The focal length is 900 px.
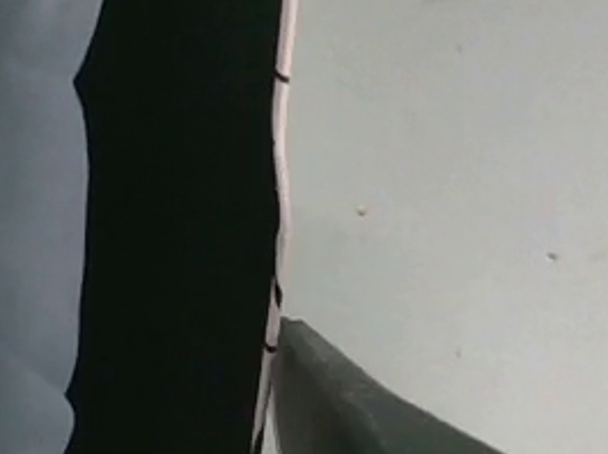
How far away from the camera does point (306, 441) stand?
0.140m

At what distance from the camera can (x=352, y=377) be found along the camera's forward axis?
4.80 inches

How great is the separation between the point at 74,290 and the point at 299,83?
5.6cm

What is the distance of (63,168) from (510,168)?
7.8 centimetres

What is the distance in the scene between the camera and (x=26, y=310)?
0.163 metres

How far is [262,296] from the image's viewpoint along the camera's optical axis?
0.157 meters

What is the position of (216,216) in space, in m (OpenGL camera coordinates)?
(-0.015, 0.002, -0.155)

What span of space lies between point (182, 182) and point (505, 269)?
5.9 cm

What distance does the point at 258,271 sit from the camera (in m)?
0.157

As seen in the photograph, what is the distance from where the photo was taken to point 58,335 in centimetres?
16.5

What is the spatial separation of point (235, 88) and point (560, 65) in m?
0.053

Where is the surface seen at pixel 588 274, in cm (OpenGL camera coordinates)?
(4.8, -0.8, -16.5)

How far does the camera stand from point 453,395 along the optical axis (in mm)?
173

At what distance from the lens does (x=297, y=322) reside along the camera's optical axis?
155 mm

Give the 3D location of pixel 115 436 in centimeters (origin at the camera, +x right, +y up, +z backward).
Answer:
(-3.6, -4.0, -16.9)

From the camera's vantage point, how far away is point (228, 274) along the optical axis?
15.7cm

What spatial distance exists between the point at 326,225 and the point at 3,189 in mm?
59

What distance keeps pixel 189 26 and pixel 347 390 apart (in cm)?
6.7
